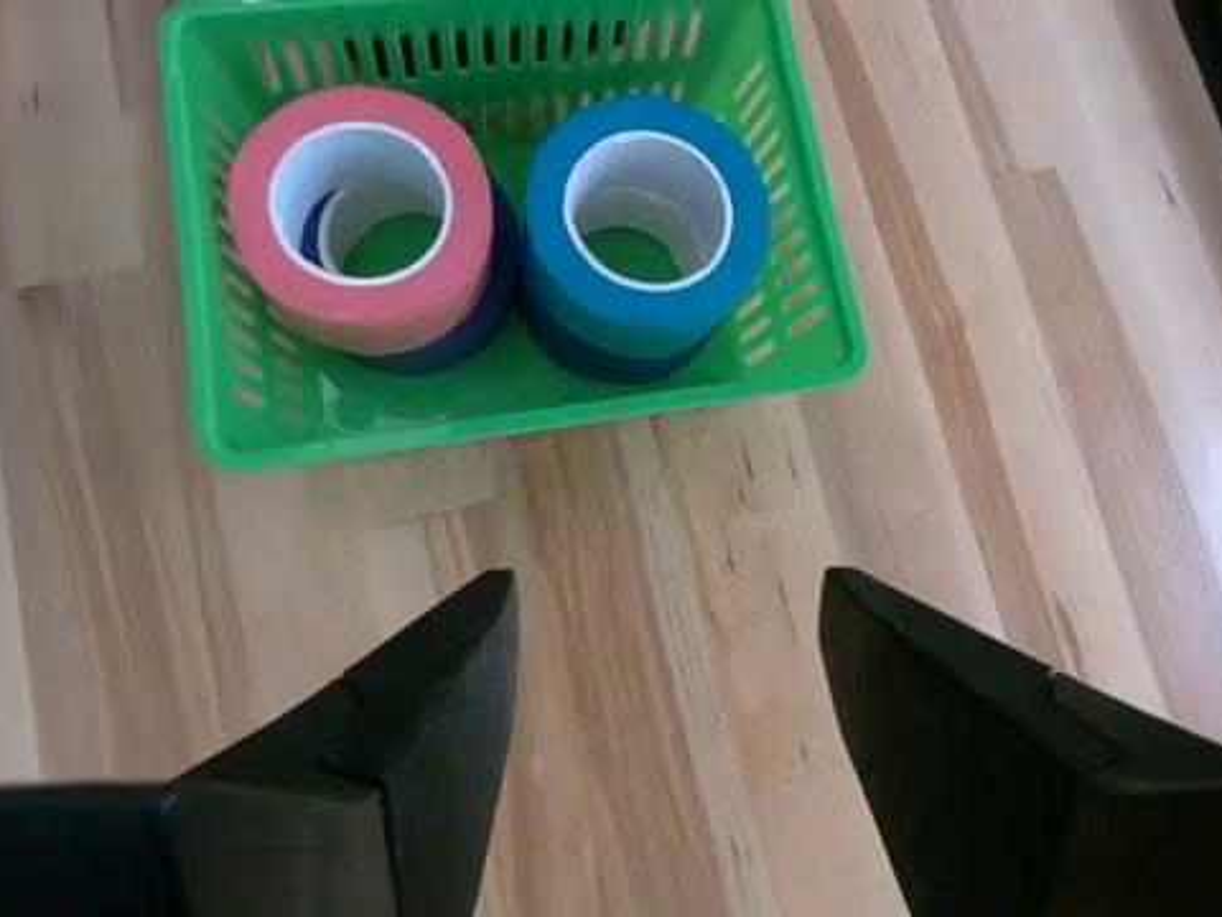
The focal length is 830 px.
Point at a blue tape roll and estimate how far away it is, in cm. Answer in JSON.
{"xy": [642, 166], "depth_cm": 21.3}
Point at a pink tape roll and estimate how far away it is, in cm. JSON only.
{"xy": [360, 138], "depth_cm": 19.8}
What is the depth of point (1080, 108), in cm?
28.4
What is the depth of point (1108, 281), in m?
0.272
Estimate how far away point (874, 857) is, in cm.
22.7
